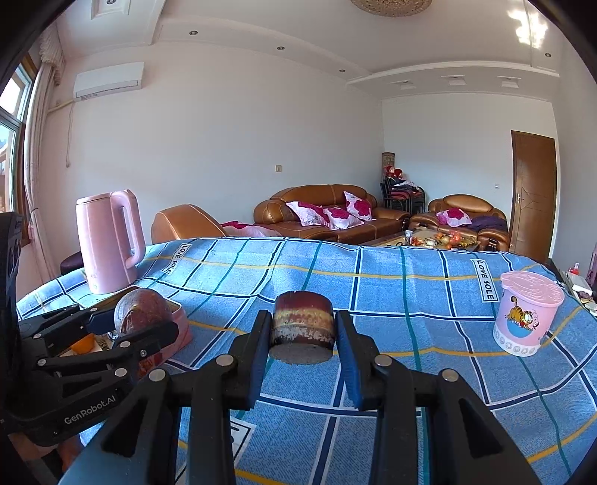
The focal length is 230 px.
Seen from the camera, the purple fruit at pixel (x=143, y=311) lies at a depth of 0.127 m.
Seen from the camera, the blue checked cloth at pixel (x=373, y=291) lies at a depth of 0.336 m.
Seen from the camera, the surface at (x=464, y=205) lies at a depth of 2.815 m.
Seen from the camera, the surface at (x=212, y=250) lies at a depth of 0.471 m.
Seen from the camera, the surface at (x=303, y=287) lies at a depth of 0.352 m.
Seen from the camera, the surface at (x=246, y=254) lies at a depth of 0.442 m.
